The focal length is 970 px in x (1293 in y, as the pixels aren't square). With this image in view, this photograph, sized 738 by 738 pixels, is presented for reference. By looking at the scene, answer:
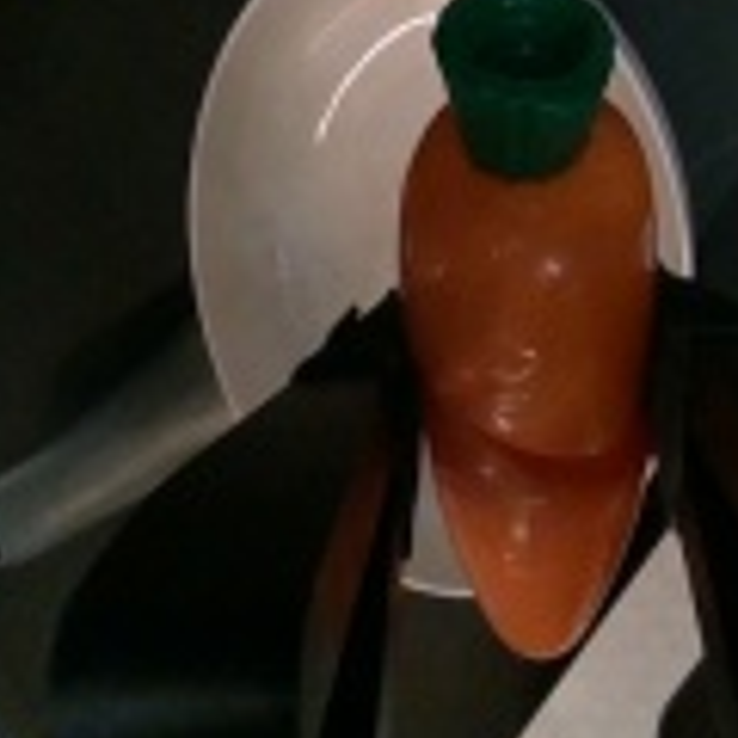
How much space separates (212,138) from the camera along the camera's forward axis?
24.2 cm

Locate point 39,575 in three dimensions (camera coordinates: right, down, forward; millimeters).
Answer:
(-102, 47, 324)

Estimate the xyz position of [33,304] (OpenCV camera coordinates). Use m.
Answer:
(-0.097, -0.015, 0.295)

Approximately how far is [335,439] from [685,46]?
0.494ft

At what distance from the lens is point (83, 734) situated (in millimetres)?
76

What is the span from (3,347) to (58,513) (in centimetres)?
4.1

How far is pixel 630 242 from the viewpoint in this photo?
107 millimetres

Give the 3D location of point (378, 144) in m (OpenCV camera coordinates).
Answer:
(0.002, -0.042, 0.240)

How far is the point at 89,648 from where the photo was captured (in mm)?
77

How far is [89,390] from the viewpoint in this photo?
0.976 feet

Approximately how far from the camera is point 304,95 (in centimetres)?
23.8

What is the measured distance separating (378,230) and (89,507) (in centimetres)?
11.3

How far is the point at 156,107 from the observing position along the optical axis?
10.41 inches

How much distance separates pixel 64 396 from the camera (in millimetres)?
301

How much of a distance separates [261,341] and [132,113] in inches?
2.40

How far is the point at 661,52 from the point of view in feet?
0.71
